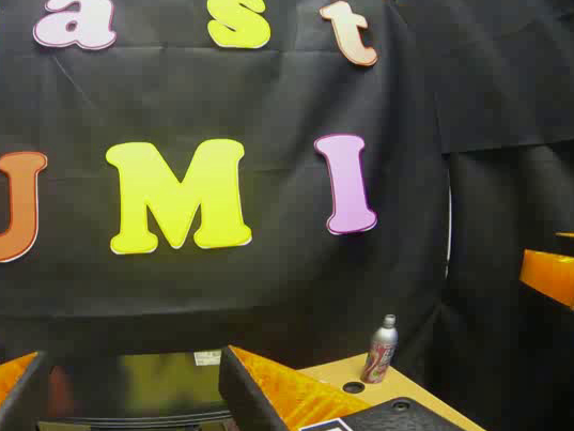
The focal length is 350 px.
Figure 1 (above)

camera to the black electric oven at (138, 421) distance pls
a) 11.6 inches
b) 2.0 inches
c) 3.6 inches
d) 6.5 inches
a
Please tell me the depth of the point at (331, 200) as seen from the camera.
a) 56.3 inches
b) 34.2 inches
b
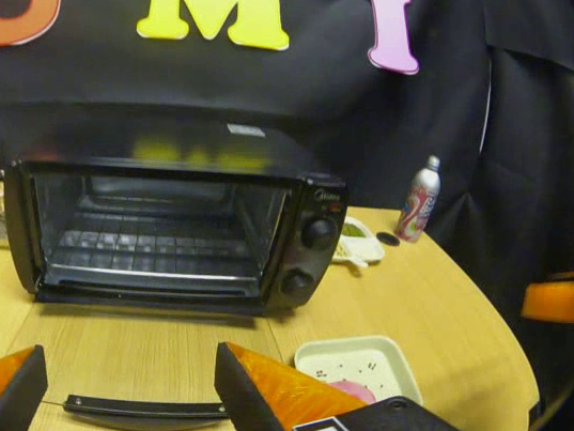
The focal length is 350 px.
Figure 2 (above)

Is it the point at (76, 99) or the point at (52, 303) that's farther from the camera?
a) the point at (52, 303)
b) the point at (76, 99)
b
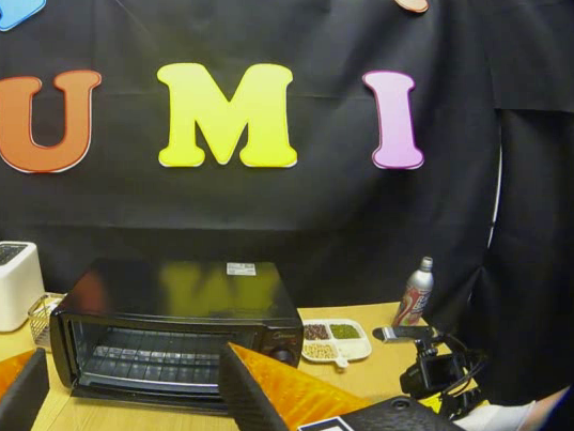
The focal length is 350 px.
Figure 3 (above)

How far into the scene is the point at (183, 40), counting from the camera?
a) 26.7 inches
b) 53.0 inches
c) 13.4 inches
a
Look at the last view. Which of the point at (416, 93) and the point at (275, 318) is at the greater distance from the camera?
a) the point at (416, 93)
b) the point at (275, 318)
a
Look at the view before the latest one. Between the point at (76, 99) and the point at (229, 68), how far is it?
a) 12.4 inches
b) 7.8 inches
a
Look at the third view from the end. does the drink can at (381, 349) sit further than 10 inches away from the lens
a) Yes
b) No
a
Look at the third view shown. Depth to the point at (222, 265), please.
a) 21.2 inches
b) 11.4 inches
a
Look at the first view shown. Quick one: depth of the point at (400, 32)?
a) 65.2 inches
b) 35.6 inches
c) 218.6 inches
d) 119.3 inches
b
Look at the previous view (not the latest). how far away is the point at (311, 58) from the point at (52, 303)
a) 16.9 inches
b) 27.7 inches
b
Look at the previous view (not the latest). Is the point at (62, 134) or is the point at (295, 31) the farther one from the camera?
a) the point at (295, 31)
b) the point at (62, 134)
a
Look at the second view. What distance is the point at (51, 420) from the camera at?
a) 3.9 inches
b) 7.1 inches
b
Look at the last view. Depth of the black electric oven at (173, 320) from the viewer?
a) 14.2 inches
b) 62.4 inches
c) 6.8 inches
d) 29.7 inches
a
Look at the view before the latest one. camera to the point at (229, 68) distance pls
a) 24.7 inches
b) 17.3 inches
a
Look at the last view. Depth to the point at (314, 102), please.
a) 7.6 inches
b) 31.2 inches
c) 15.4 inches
b
